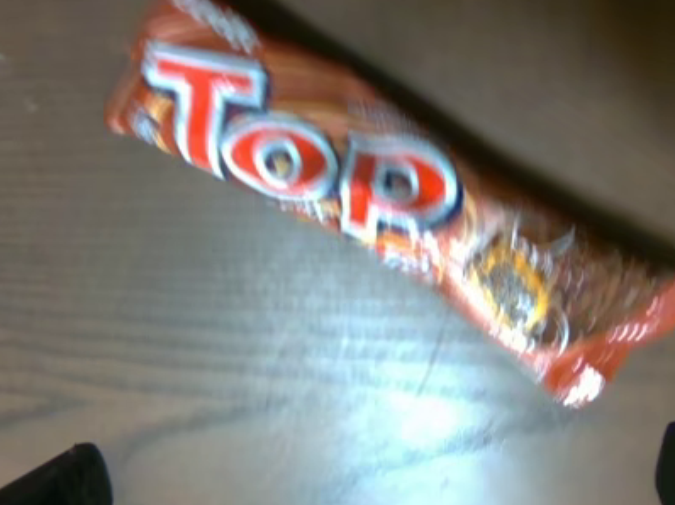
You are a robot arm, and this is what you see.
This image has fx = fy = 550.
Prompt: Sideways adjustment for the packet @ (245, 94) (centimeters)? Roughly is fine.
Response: 3cm left to line up with the packet @ (245, 94).

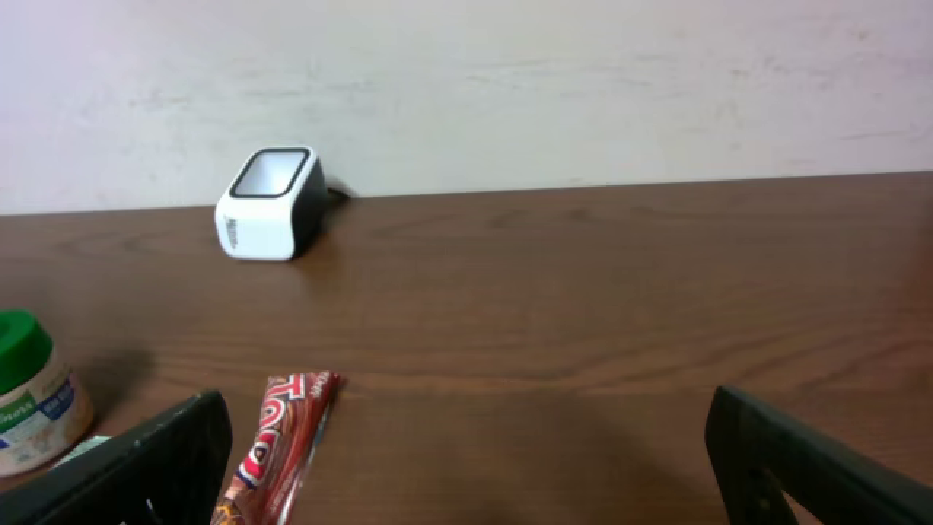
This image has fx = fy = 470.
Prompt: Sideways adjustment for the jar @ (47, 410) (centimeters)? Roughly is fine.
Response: 25cm left to line up with the jar @ (47, 410).

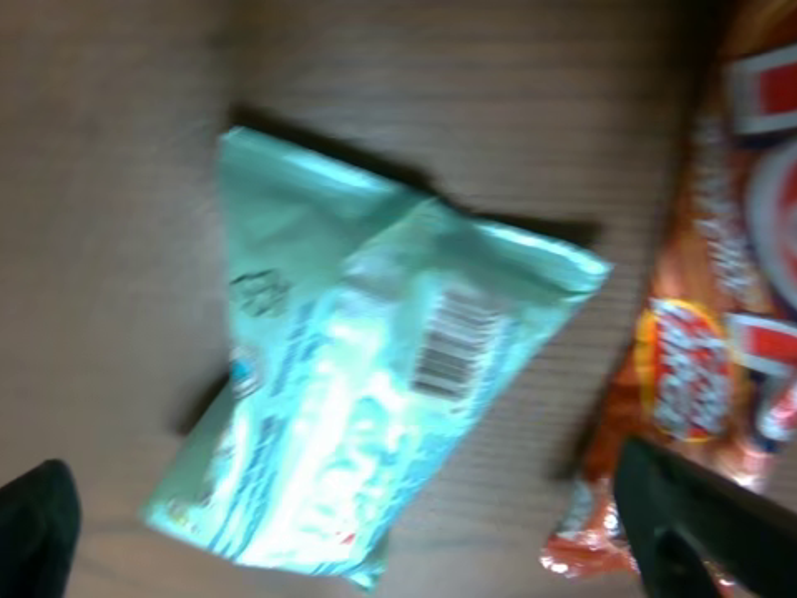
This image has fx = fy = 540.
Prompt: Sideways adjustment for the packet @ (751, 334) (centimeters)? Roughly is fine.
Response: 8cm right to line up with the packet @ (751, 334).

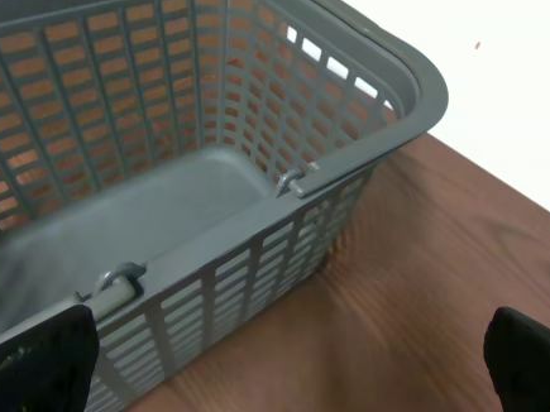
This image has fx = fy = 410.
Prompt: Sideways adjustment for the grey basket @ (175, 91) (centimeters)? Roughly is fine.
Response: 13cm left to line up with the grey basket @ (175, 91).

